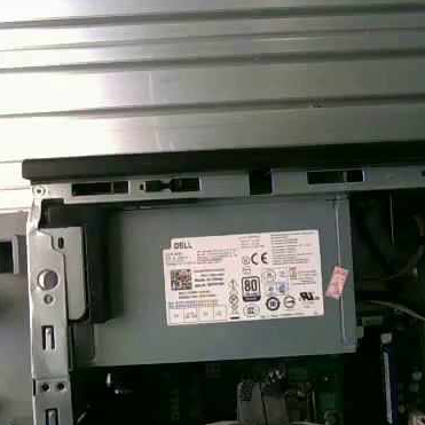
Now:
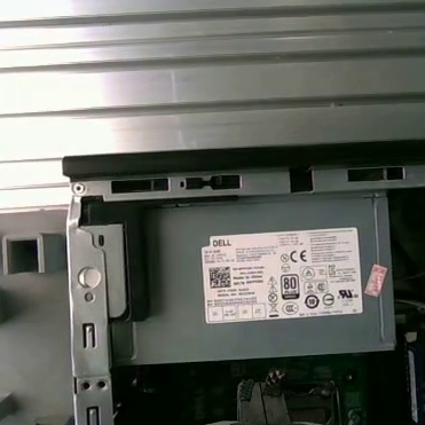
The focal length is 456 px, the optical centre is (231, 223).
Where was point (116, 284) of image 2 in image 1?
[75, 286]
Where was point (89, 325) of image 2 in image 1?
[49, 328]
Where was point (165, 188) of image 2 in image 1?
[125, 190]
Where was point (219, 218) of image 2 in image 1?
[180, 220]
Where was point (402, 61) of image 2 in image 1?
[380, 62]
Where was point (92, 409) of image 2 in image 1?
[51, 411]
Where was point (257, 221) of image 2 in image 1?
[218, 223]
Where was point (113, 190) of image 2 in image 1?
[74, 193]
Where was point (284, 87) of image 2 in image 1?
[262, 89]
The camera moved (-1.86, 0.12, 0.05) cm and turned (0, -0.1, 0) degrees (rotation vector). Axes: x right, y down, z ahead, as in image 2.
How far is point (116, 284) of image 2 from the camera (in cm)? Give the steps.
Match in image 1: (75, 286)
Lens distortion: small
Corrected for the turn = (75, 286) rotated by (0, 0.1, 0) degrees = (76, 286)
Parallax in x = 76 − 116 = -40 px
Pixels from centre = 76 − 231 = -155 px
Depth = (focal length × move right − pixels from centre × move ahead) / parallax = (456 × (-1.86) − (-155) × 0.05) / (-40) = (-848.16 − (-7.75)) / (-40) = -840.41 / (-40) = 21.0 cm
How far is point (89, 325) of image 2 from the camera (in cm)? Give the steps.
Match in image 1: (49, 328)
Lens distortion: small
Corrected for the turn = (49, 328) rotated by (0, 0.1, 0) degrees = (50, 328)
Parallax in x = 50 − 89 = -39 px
Pixels from centre = 50 − 231 = -181 px
Depth = (focal length × move right − pixels from centre × move ahead) / parallax = (456 × (-1.86) − (-181) × 0.05) / (-39) = (-848.16 − (-9.05)) / (-39) = -839.11 / (-39) = 21.5 cm
